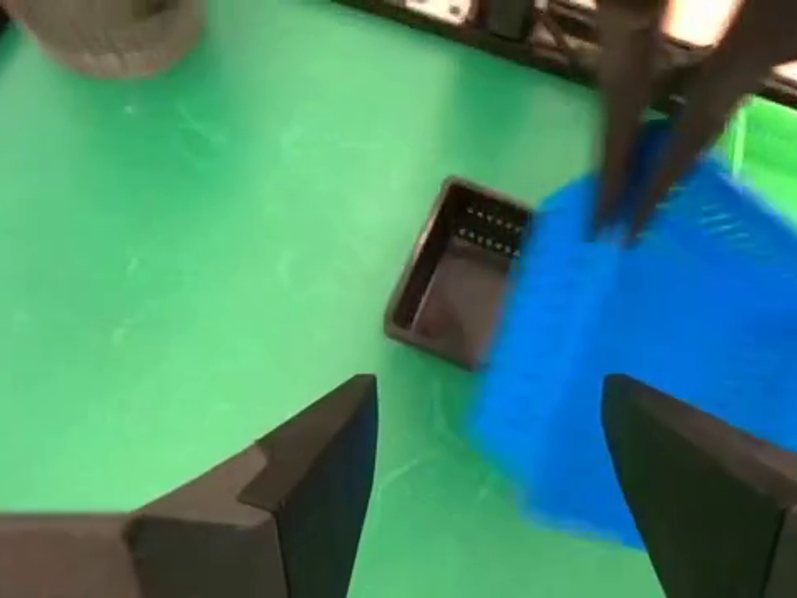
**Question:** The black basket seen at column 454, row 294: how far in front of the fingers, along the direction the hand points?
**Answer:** It's 25.9 centimetres.

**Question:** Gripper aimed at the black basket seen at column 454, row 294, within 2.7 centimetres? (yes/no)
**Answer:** No.

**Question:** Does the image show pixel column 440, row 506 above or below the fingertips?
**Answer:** Pixel column 440, row 506 appears below the fingertips in the image.

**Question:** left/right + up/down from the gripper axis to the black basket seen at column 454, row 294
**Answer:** The gripper should go 0.2 centimetres to the left and 6.7 centimetres down.

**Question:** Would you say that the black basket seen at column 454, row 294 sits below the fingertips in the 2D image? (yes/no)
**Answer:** No.

